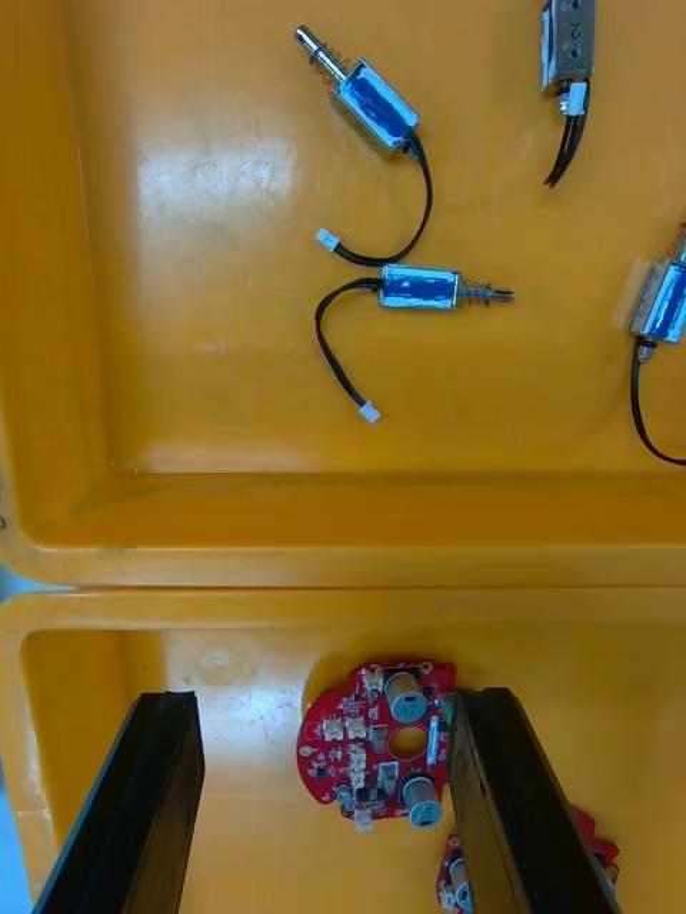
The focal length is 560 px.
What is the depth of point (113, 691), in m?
0.261
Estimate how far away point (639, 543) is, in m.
0.183
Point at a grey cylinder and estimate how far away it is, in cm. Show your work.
Position in the image: (406, 700)
Edge pixels: (389, 705), (420, 690)
Span in the image = √((420 − 389)² + (705 − 690)²) = 34 px
Real span ≈ 1.5 cm
Depth = focal length × real span ÷ span in the image = 560 × 1.5 ÷ 34 = 24.7 cm
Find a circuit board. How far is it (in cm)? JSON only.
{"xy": [356, 750], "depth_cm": 26.2}
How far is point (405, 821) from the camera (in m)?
0.290
